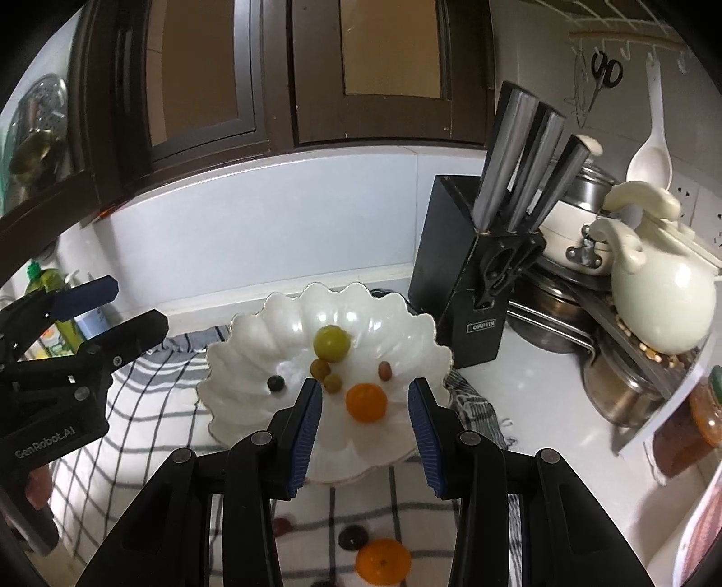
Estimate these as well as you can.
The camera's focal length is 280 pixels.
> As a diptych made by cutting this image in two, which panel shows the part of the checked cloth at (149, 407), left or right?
Left.
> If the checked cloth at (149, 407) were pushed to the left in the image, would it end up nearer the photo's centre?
No.
